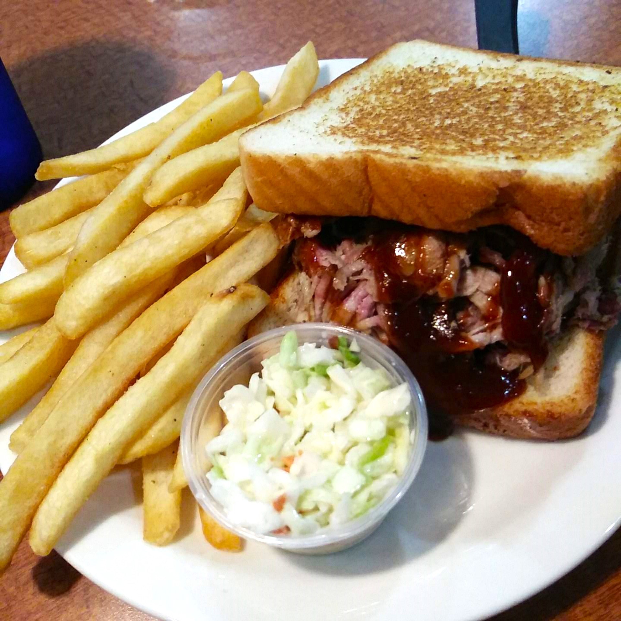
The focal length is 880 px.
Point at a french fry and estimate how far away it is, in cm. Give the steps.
Position in the image: (141, 409)
Endpoints: (30, 543), (249, 284)
Size in pixels = √((249 - 30)² + (543 - 284)²) = 339 px
Real size ≈ 9.6 cm
Depth = focal length × real size / size in pixels = 880 × 9.6 / 339 = 24.9 cm
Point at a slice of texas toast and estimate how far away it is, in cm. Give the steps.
Position in the image: (514, 418)
Endpoints: (266, 308), (593, 405)
Size in pixels = √((593 - 266)² + (405 - 308)²) = 341 px
Real size ≈ 10.4 cm
Depth = focal length × real size / size in pixels = 880 × 10.4 / 341 = 26.8 cm
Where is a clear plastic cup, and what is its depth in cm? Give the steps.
Position in the image: (242, 374)
Endpoints: (186, 413), (423, 452)
Size in pixels = √((423 - 186)² + (452 - 413)²) = 240 px
Real size ≈ 6.8 cm
Depth = focal length × real size / size in pixels = 880 × 6.8 / 240 = 24.9 cm
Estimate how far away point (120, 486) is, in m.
0.267
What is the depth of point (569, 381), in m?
0.266
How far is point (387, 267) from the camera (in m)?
0.272
